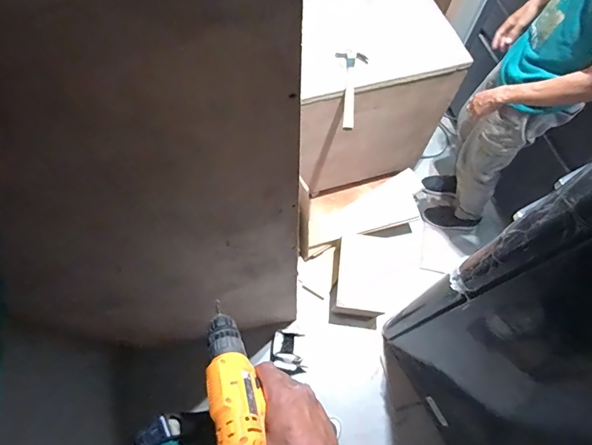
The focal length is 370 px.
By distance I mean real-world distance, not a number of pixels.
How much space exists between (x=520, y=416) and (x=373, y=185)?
1069 millimetres

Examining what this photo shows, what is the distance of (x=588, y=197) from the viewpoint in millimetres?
480

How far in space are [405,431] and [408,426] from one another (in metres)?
0.021

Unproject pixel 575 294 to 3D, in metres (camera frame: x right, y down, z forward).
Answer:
(0.871, 0.225, 1.155)

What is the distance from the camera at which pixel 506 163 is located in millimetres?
1227

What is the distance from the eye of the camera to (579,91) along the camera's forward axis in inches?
31.94

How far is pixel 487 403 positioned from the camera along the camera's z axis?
1.239 metres

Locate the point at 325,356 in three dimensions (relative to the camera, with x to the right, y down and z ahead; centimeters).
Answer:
(12.5, 56.9, 157.0)

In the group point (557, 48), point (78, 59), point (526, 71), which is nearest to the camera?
point (78, 59)

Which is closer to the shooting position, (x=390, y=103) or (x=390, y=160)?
(x=390, y=103)

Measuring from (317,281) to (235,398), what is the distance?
1.295 m

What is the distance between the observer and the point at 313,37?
47.13 inches

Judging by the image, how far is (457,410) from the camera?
51.53 inches

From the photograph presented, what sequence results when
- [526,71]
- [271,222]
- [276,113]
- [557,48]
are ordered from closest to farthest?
[276,113]
[271,222]
[557,48]
[526,71]

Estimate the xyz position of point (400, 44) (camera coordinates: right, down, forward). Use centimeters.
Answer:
(35.0, -59.3, 123.3)

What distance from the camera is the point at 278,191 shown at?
58.1cm

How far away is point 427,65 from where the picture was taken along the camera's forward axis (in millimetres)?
1199

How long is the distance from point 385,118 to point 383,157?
0.912ft

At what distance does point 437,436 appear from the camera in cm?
131.9

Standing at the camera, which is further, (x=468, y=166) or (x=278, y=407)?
(x=468, y=166)

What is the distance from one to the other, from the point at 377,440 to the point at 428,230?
0.902 m

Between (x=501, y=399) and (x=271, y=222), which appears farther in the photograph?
(x=501, y=399)

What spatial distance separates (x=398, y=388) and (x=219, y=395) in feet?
4.219
